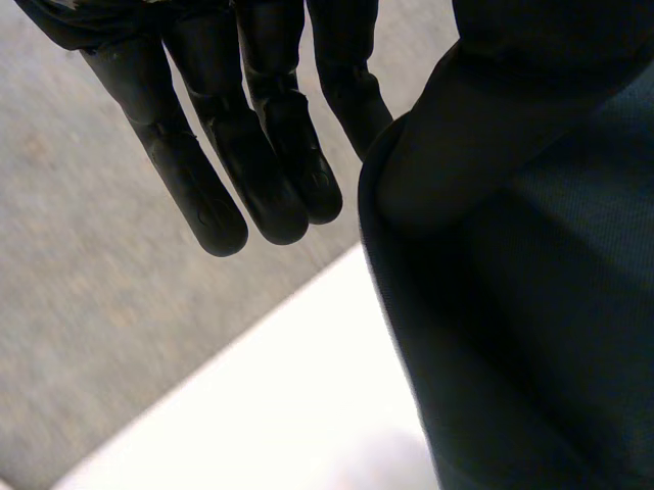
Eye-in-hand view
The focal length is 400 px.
I need to know: is point (132, 352) over 150 centimetres from the camera?
No
What's the distance to point (106, 233) from the camera position?
It's roughly 59.7 centimetres from the lens.
Which is the more distant of point (119, 441) and point (345, 421)?
Point (119, 441) is farther.
What's the straight distance from point (132, 352) over to point (345, 421)?
It comes to 41.6 centimetres.
which one is more distant point (301, 369) or point (325, 285)
Point (325, 285).
Guess how far point (17, 119) is from the lens.
54.0 centimetres from the camera.
Roughly how far is point (325, 285) from point (17, 119) in the actual scene?
Estimated: 49.9 centimetres.
